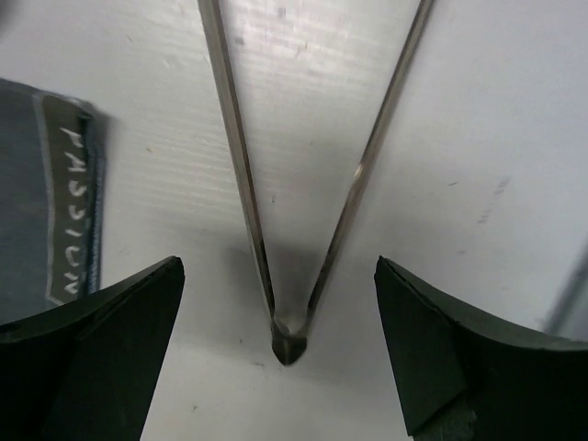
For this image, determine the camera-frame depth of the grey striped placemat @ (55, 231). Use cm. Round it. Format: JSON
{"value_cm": 18}
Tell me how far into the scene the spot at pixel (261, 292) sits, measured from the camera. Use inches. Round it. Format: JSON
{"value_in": 8}
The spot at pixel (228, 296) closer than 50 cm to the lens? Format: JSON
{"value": true}
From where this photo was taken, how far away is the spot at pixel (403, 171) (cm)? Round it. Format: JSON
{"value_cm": 17}
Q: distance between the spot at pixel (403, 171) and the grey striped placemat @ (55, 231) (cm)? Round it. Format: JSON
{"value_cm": 18}
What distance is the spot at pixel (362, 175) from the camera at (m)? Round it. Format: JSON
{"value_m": 0.17}
